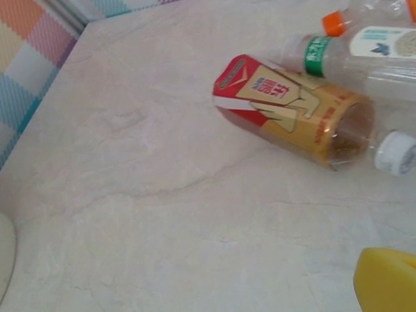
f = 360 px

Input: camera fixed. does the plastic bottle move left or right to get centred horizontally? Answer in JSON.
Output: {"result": "left"}
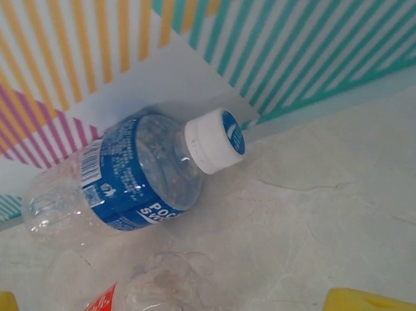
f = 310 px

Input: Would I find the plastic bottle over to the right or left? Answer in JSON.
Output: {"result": "left"}
